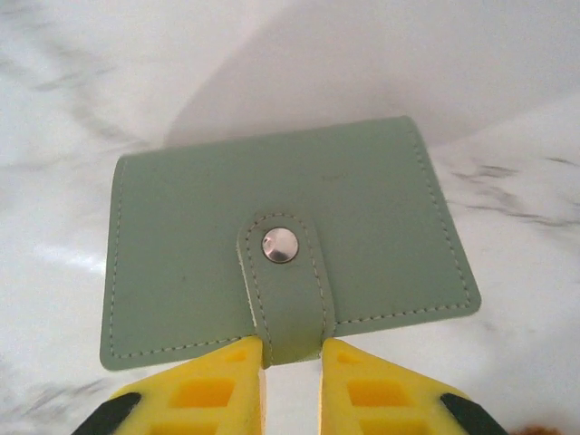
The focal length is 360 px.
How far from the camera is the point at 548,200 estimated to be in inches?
5.81

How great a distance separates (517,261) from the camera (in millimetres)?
153

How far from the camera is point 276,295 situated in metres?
0.096

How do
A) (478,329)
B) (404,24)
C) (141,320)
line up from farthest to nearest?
1. (478,329)
2. (404,24)
3. (141,320)

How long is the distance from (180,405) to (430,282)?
0.072 m

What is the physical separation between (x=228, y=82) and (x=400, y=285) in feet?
0.318

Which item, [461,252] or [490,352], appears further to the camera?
[490,352]

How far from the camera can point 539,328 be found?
6.31 inches

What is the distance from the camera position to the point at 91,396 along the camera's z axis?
166 millimetres

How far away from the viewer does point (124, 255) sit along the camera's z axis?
0.107m

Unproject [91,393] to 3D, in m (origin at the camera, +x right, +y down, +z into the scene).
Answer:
(-0.093, 0.081, 0.165)

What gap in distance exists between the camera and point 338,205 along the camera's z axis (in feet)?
0.360

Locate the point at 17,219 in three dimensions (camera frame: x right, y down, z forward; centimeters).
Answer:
(-11.3, 0.0, 14.7)

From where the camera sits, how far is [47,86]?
136 millimetres

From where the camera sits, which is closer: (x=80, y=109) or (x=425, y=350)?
(x=80, y=109)

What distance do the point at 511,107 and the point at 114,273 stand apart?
0.155 metres

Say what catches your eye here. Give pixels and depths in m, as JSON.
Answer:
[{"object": "wallet", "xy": [290, 227], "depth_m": 0.105}]

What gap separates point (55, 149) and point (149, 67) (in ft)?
0.166
